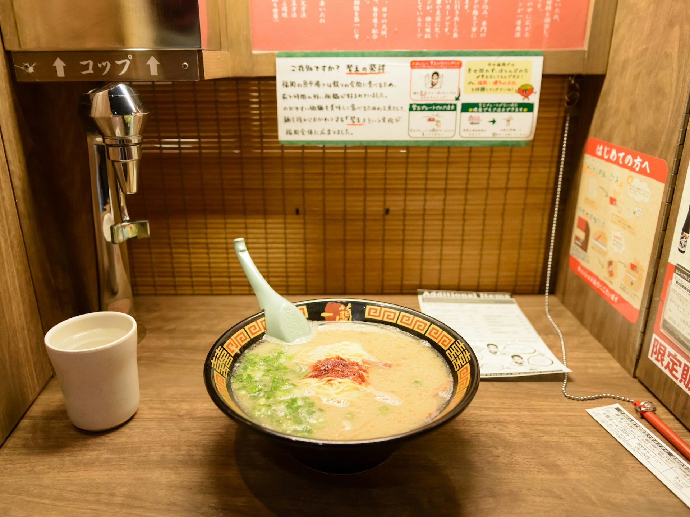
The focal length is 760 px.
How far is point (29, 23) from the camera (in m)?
0.607
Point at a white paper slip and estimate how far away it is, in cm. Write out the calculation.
Location: (493, 332)
Endpoints: (419, 289), (569, 371)
Apparent size = √((569 − 419)² + (371 − 289)²) = 171 px
Actual size ≈ 17.2 cm
Distance = focal length × actual size ÷ apparent size = 760 × 17.2 ÷ 171 = 76.4 cm
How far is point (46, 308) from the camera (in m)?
0.668
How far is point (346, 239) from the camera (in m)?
0.832
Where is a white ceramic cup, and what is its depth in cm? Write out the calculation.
Location: (96, 368)
Endpoints: (90, 313), (104, 429)
Apparent size = √((104 − 90)² + (429 − 313)²) = 117 px
Actual size ≈ 9.3 cm
Distance = focal length × actual size ÷ apparent size = 760 × 9.3 ÷ 117 = 60.4 cm
